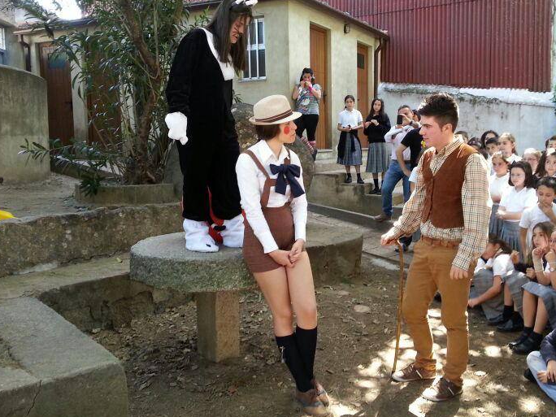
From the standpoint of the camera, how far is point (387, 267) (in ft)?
20.9

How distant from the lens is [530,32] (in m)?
11.8

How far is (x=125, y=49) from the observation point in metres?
6.48

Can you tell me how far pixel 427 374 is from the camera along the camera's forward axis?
12.1 feet

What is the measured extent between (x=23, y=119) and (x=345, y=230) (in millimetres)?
4819

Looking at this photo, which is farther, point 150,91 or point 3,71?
point 3,71

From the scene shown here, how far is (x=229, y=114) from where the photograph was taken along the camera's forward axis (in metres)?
3.58

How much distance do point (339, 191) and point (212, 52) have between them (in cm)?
591

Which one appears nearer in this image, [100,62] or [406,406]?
[406,406]

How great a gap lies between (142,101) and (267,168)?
155 inches

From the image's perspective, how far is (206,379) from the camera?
12.4 ft

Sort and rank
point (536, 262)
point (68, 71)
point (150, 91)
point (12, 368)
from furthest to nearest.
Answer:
1. point (68, 71)
2. point (150, 91)
3. point (536, 262)
4. point (12, 368)

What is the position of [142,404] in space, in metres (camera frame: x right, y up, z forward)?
(-0.82, -1.19, 3.52)

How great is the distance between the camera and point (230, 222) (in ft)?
11.9

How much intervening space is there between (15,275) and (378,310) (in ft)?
9.87

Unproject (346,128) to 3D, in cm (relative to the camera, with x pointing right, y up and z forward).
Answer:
(114, 132, 945)

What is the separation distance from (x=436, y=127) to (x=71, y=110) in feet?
36.7

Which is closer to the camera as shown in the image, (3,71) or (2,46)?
(3,71)

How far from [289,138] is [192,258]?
2.88 feet

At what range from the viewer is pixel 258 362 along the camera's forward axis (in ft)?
13.1

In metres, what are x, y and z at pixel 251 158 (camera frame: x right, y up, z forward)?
(-0.15, 0.28, 3.16)

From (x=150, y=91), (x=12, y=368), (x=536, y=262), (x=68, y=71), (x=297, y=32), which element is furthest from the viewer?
(x=68, y=71)

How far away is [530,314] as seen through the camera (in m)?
4.35
